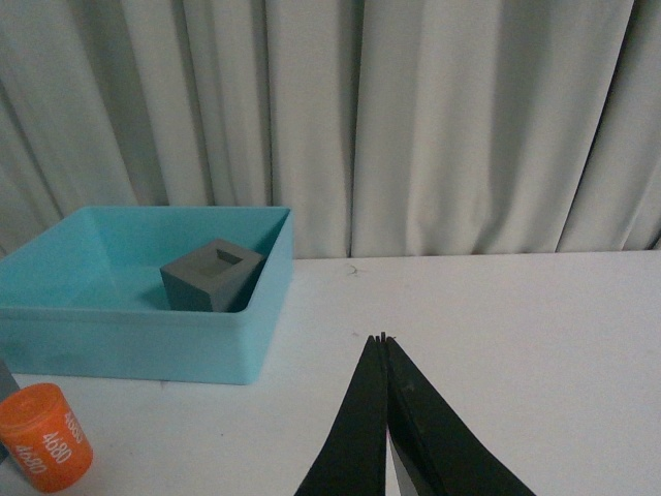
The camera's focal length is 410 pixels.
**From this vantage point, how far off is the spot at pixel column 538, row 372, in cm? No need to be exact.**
about 44 cm

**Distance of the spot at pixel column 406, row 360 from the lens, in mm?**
about 88 mm

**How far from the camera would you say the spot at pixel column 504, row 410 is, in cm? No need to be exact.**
about 40 cm

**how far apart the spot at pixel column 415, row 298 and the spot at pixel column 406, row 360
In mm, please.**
about 487 mm

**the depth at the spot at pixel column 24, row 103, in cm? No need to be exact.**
about 52 cm

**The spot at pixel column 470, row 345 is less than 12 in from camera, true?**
no

